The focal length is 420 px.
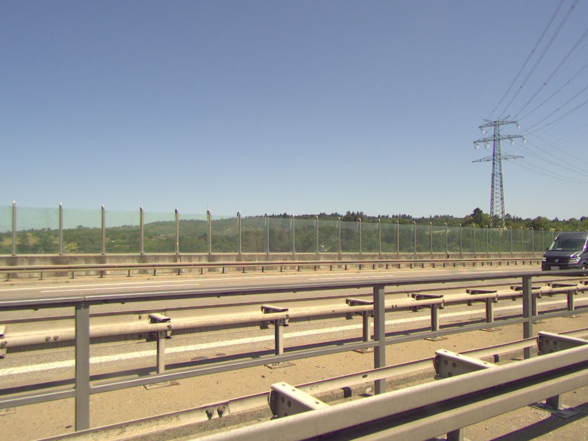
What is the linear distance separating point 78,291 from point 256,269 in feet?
41.2

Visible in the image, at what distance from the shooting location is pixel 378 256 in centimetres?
3094

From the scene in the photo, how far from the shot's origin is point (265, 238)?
27.2 meters

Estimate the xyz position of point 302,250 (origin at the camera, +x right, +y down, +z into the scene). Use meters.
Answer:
(0.57, 1.96, 28.58)

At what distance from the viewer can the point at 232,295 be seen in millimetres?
11833

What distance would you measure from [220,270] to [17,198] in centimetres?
1058

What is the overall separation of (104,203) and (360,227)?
59.3 ft

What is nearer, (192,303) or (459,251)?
(192,303)

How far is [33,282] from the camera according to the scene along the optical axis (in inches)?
654

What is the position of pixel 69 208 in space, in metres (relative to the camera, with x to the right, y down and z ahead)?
(-11.28, -0.57, 20.50)

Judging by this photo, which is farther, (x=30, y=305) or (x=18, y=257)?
(x=18, y=257)

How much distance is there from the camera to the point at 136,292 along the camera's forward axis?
42.1ft

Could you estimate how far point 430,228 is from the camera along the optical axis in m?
36.2

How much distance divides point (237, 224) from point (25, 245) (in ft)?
37.4

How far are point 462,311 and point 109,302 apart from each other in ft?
27.4

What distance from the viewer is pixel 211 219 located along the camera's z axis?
2482 cm

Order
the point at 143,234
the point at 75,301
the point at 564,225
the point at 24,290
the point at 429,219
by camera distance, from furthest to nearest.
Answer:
the point at 564,225 → the point at 429,219 → the point at 143,234 → the point at 24,290 → the point at 75,301

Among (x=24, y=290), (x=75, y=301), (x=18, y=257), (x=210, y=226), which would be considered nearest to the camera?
(x=75, y=301)

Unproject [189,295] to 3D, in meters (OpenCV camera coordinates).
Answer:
(-3.05, 2.12, 12.08)

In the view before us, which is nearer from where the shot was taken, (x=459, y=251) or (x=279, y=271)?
(x=279, y=271)

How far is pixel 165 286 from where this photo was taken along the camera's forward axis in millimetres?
14998

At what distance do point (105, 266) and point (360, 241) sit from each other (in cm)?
1825

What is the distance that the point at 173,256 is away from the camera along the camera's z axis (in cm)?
2336
